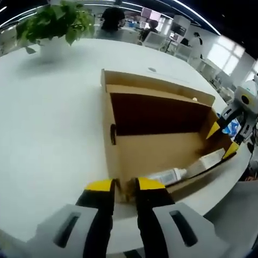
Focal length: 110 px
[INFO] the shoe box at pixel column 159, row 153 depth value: 232 mm
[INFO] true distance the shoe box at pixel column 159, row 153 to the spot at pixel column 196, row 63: 4365 mm
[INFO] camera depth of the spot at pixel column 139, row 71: 444 mm
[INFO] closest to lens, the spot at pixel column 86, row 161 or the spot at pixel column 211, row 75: The spot at pixel column 86, row 161
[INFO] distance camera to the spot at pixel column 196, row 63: 3033 mm
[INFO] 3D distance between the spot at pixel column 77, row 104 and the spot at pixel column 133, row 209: 256 mm
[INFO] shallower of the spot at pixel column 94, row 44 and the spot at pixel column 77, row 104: The spot at pixel column 77, row 104
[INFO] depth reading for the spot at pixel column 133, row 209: 156 mm
